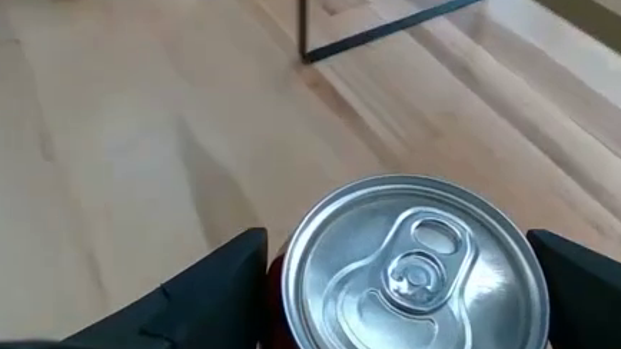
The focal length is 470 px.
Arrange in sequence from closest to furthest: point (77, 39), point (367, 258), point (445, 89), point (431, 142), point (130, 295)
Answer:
1. point (367, 258)
2. point (130, 295)
3. point (431, 142)
4. point (445, 89)
5. point (77, 39)

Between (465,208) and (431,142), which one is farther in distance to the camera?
(431,142)

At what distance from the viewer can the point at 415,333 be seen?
0.08m

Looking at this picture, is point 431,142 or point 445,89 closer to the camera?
point 431,142

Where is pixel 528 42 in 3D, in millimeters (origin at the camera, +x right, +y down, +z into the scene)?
(182, -111, 366)

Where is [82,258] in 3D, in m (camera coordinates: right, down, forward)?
(-0.115, 0.042, 0.250)

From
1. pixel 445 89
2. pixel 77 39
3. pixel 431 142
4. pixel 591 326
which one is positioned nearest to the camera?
pixel 591 326

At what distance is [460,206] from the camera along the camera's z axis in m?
0.10

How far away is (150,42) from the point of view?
14.38 inches

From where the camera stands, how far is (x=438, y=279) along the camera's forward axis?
0.09m

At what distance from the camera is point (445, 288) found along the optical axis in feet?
0.29

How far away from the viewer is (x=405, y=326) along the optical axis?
0.09 m

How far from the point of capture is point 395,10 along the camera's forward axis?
39.4cm

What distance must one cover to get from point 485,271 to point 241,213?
0.620 feet

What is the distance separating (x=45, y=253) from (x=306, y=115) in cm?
16.7

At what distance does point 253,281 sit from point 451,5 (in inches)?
15.02

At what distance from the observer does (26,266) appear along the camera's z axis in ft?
0.81

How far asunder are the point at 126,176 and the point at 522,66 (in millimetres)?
293

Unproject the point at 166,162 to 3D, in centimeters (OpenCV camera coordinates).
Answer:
(-8.5, -0.7, 28.9)

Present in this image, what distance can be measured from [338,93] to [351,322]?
0.26m

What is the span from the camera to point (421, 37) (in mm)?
370

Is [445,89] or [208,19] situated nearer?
[445,89]
